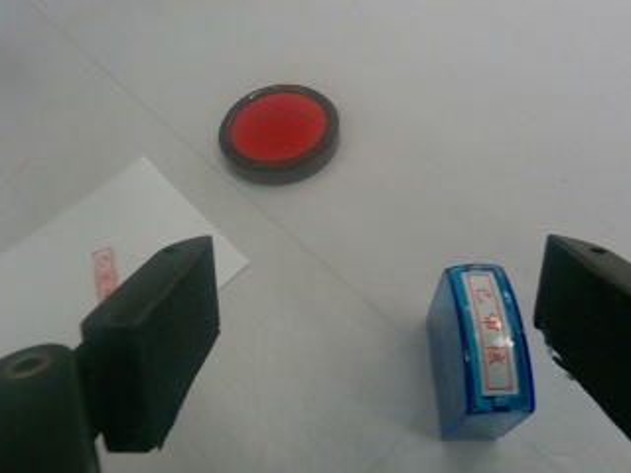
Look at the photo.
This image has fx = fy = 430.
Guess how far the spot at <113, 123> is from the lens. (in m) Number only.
0.283

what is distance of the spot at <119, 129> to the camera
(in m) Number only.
0.280

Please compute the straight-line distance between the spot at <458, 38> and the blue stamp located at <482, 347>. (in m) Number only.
0.239

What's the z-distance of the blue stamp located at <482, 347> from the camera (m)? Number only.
0.122

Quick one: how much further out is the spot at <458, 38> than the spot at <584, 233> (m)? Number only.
0.088

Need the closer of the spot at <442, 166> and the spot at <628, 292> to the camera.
spot at <628, 292>

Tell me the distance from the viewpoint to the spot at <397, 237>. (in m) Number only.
0.211

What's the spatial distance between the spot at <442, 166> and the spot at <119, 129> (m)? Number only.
0.203

